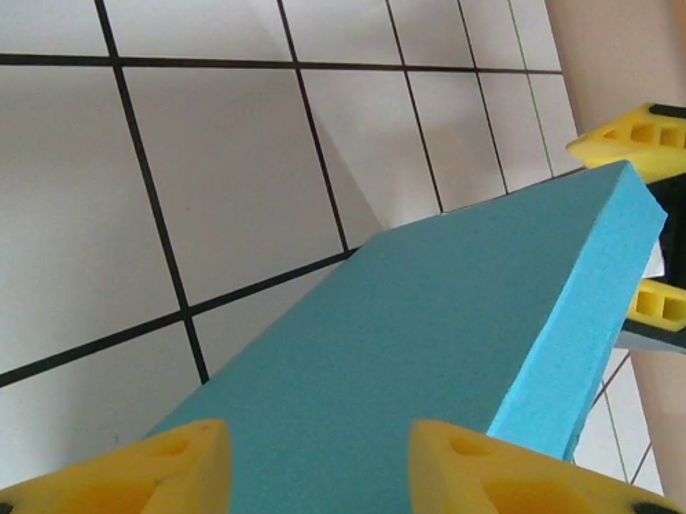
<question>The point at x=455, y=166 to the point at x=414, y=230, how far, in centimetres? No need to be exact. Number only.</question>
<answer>13</answer>
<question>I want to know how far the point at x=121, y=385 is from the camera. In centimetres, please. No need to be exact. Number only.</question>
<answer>19</answer>
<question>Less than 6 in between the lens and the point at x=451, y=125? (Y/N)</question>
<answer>N.</answer>
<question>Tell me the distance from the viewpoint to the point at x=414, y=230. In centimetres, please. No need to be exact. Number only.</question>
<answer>27</answer>
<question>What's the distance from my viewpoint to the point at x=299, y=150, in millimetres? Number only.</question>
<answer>267</answer>
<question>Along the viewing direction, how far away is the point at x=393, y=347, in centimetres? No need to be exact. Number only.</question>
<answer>16</answer>
